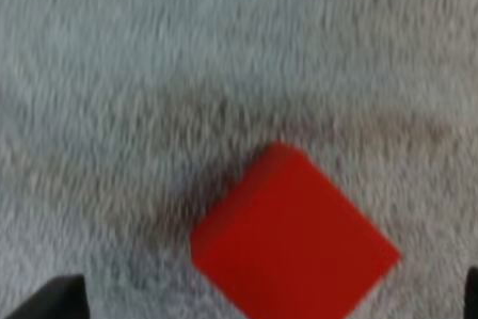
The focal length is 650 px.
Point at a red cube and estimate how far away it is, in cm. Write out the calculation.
Location: (285, 246)
Endpoints: (230, 192), (351, 309)
Size in pixels = sqrt((351 - 230)**2 + (309 - 192)**2) = 168 px
Physical size ~ 4.6 cm
Depth = focal length * physical size / size in pixels = 650 * 4.6 / 168 = 17.8 cm
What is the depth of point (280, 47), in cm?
19.0
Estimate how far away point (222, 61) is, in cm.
18.9
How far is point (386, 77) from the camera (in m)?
0.20
